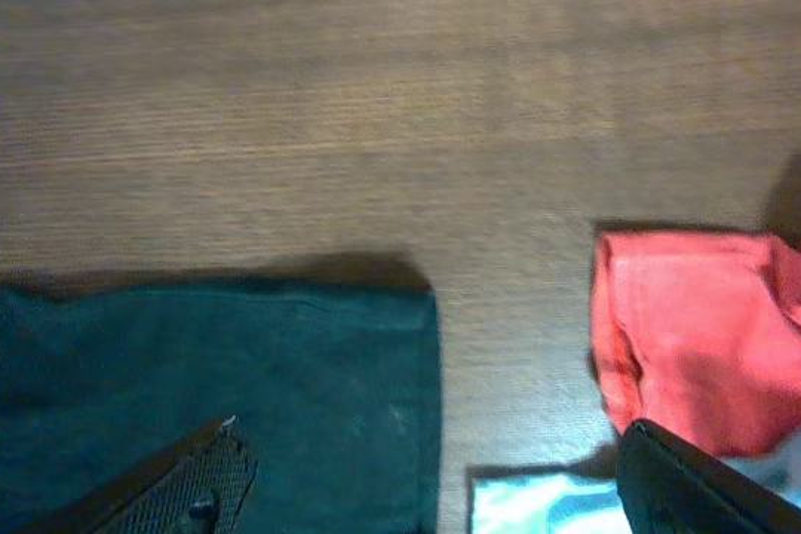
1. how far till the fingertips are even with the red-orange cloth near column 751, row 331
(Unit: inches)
5
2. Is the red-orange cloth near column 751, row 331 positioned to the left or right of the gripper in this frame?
right
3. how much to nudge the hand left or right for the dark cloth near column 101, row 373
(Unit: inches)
left by 6
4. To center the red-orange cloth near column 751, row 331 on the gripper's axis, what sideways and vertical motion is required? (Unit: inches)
right by 6, then down by 2
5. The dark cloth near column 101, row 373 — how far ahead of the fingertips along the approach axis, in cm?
11
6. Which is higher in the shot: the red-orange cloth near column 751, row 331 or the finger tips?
the red-orange cloth near column 751, row 331
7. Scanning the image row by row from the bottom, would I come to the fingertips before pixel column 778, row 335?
yes
